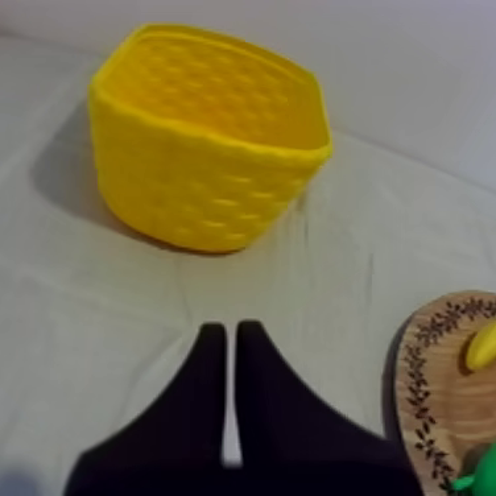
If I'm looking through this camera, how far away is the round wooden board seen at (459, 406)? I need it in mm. 367 millimetres
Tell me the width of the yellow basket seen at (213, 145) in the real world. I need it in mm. 177 millimetres
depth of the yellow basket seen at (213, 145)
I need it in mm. 342 millimetres
